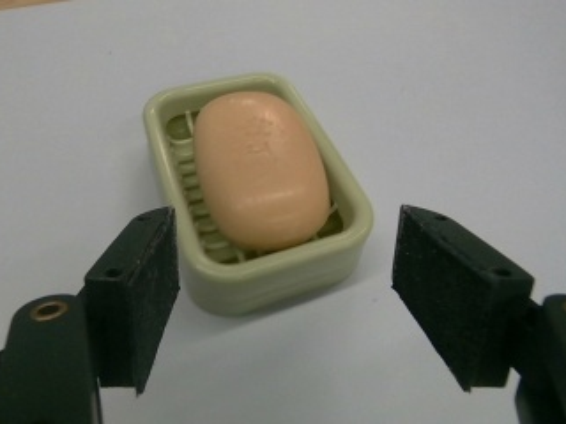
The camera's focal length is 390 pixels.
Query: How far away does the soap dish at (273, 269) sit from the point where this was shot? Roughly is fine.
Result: approx. 15 centimetres
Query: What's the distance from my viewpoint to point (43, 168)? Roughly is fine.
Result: approx. 20 centimetres
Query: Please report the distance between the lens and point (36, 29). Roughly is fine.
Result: approx. 28 centimetres
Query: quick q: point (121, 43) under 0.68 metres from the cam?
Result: yes
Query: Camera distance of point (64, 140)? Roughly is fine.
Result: approx. 22 centimetres
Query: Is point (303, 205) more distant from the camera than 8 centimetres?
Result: yes
